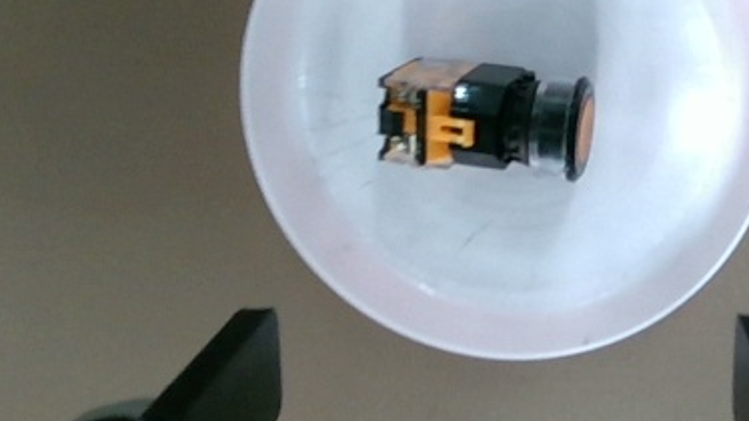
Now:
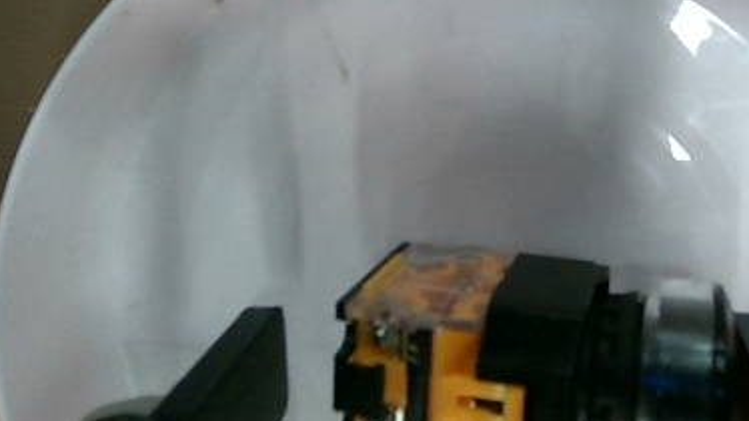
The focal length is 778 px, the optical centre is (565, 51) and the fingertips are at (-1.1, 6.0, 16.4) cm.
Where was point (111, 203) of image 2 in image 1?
[306, 10]
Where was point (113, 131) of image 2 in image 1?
out of view
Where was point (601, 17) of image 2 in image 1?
out of view
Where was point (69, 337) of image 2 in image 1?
[278, 83]
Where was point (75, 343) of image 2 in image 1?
[281, 87]
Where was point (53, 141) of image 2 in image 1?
out of view
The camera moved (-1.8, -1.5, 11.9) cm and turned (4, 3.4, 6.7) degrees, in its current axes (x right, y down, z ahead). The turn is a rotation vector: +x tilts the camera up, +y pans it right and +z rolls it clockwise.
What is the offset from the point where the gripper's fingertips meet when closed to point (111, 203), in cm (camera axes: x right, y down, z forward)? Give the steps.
Match in image 1: (306, 10)
Lens distortion: small
Corrected for the turn = (306, 10) rotated by (-4, -3.4, -6.7) degrees = (254, 98)
Disparity in x = 254 - 111 = 143 px
Pixels from centre = 254 - 565 = -311 px
Depth = (focal length * move right - pixels from centre * move ahead) / disparity = (778 * (-1.8) - (-311) * 11.9) / 143 = (-1400.4 - (-3700.9)) / 143 = 2300.5 / 143 = 16.1 cm
Right of the camera = (x - centre x) * depth / focal length = (111 - 565) * 16.1 / 778 = -9.4 cm
Down from the camera = (y - centre y) * depth / focal length = (203 - 51) * 16.1 / 778 = 3.1 cm
From the fingertips = (right, down, depth) - fingertips = (-9.4, 3.1, 16.1) - (-1.1, 6.0, 16.4) = (-8.3, -2.9, -0.3) cm
Would the fingertips close on that exact spot? no
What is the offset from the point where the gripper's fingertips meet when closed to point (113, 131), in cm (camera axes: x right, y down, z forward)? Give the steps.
Match in image 1: out of view, so can't triangulate
Depth ~ 15.5 cm
Right of the camera = (x - centre x) * depth / focal length = (113 - 565) * 15.5 / 778 = -9.0 cm
Down from the camera = (y - centre y) * depth / focal length = (131 - 51) * 15.5 / 778 = 1.6 cm
From the fingertips = (right, down, depth) - fingertips = (-9.0, 1.6, 15.5) - (-1.1, 6.0, 16.4) = (-7.9, -4.4, -0.9) cm
Would the fingertips close on that exact spot? no
